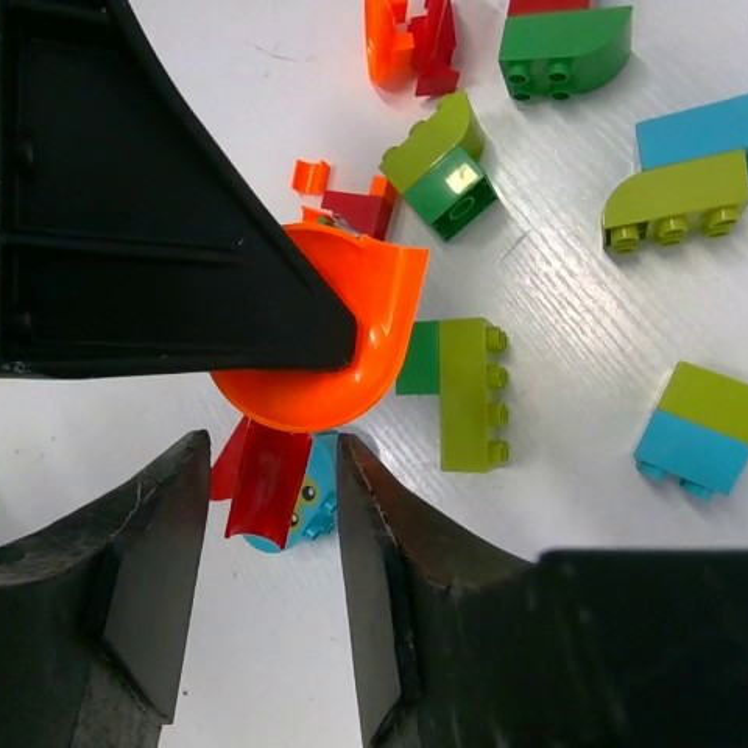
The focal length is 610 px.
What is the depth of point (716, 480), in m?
0.208
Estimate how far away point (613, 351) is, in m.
0.254
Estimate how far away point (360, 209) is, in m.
0.296
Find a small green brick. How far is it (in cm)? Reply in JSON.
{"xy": [702, 396], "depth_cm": 21.2}
